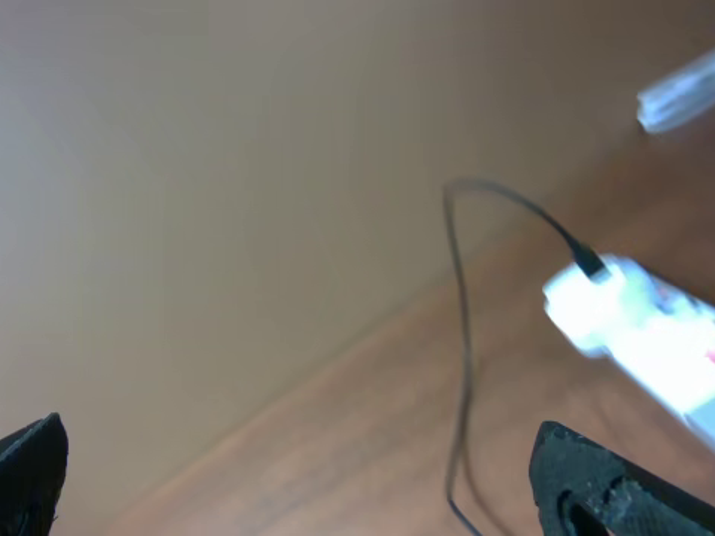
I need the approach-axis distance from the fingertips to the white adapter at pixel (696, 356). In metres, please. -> Approximately 0.173 metres
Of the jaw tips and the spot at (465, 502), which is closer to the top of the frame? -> The jaw tips
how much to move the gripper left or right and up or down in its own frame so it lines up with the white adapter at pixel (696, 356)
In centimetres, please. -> 24.2 centimetres to the right / 10.0 centimetres down
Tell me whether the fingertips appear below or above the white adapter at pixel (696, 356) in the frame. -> Below
